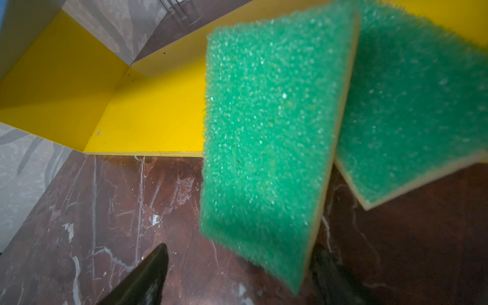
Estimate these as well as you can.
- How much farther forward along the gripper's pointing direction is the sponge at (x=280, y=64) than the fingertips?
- 1.3 in.
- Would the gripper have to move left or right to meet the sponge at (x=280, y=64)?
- Right.
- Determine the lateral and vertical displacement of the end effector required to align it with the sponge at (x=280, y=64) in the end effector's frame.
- Right 0.9 in; up 3.4 in.
